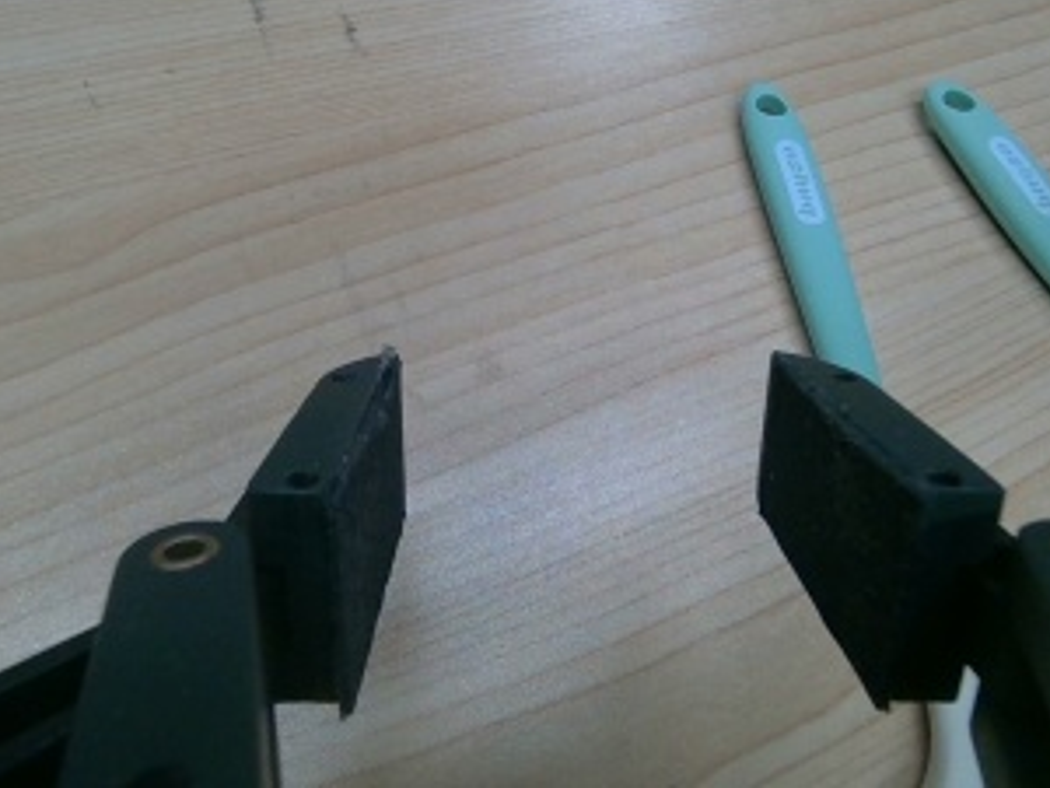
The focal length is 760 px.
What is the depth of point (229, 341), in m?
0.150
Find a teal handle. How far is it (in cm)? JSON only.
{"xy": [785, 166], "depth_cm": 17.3}
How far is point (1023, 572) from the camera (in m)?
0.063
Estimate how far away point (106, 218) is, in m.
0.160
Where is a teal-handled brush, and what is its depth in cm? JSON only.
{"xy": [1037, 218], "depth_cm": 17.2}
